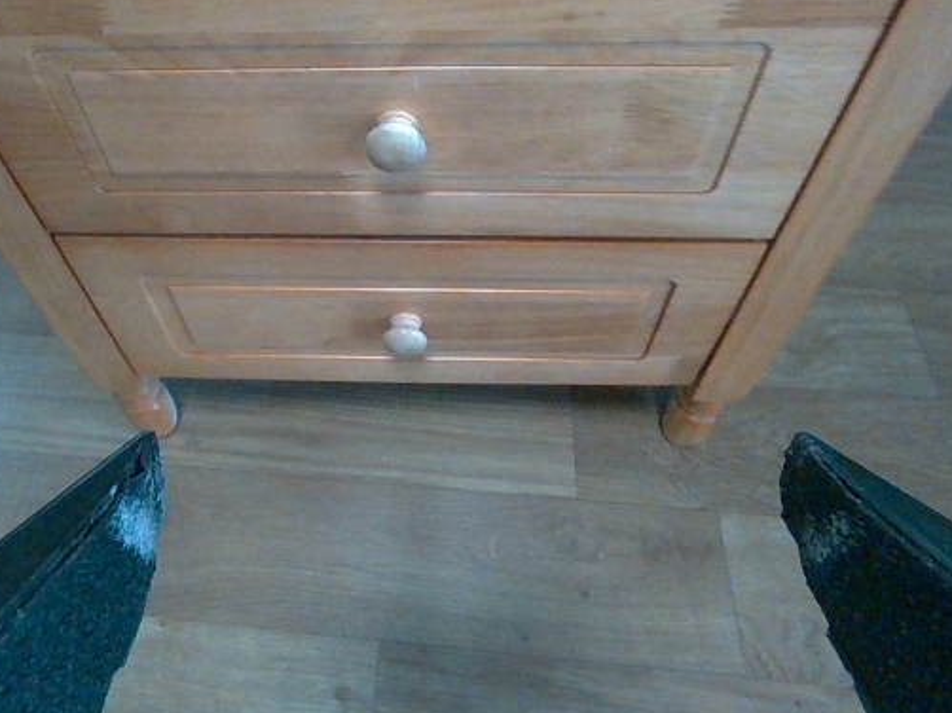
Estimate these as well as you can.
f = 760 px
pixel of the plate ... no plate in this image
fingertips to the drawer seen at <406, 103> ... 9.2 in
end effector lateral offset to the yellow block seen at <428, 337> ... yellow block not found
